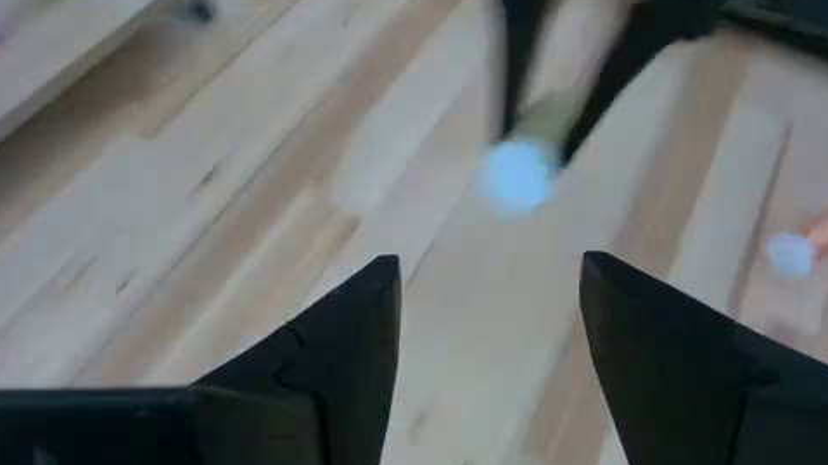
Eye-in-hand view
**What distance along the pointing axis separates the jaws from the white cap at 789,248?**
0.219 m

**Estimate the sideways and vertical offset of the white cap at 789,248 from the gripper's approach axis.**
right by 0.209 m, down by 0.103 m

